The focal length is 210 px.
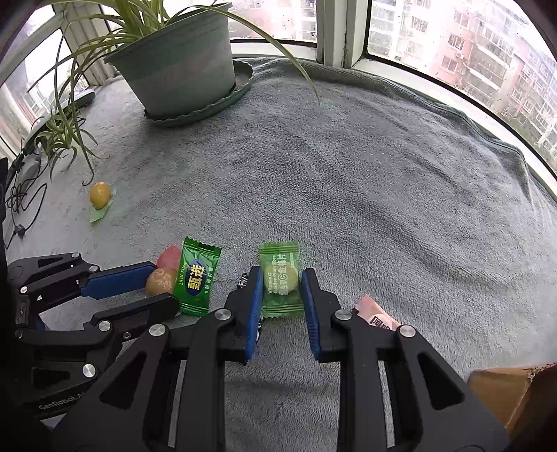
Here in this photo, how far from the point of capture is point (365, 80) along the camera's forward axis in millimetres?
208

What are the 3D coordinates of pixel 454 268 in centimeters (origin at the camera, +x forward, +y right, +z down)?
(11.4, 12.6, 3.5)

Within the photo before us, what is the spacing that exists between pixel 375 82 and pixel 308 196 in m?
0.189

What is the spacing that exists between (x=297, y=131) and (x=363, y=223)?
102 millimetres

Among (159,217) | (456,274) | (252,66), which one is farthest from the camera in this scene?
(252,66)

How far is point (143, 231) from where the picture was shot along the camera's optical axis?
153mm

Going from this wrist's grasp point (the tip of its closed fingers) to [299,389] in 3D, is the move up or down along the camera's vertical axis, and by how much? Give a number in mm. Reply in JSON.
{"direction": "down", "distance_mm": 63}

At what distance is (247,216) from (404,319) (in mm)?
128

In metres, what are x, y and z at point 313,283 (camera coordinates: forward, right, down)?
(0.103, 0.017, 0.032)

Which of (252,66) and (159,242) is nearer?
(159,242)

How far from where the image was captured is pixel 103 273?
0.101 meters

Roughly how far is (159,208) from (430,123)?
292 mm

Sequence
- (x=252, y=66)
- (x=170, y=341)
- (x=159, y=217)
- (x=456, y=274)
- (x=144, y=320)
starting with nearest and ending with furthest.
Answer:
(x=170, y=341), (x=144, y=320), (x=456, y=274), (x=159, y=217), (x=252, y=66)

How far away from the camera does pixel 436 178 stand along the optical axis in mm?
150

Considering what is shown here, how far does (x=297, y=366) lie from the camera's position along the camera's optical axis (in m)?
0.103

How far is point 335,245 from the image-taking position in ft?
0.440

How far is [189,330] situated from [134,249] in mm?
114

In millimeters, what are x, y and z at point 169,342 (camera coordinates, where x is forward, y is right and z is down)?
(62, -41, 46)

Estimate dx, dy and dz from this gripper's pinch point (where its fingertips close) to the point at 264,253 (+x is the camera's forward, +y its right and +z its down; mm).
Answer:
(1, -11, -16)

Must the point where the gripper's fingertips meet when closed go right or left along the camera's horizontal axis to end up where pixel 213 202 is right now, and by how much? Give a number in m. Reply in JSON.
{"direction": "left", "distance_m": 0.052}

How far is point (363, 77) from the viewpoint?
207 mm

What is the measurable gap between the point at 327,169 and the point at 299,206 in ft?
0.128

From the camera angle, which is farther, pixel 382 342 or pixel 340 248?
pixel 340 248

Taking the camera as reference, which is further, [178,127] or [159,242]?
[178,127]

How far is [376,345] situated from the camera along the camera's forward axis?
64mm

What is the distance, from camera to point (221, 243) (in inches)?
5.61

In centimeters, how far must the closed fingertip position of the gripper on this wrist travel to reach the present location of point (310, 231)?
3.6
